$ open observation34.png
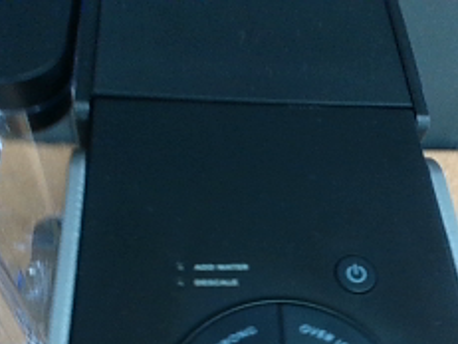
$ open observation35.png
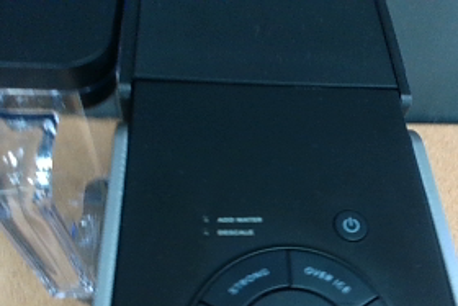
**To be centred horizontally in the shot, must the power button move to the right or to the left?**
Left.

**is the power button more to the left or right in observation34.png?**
Right.

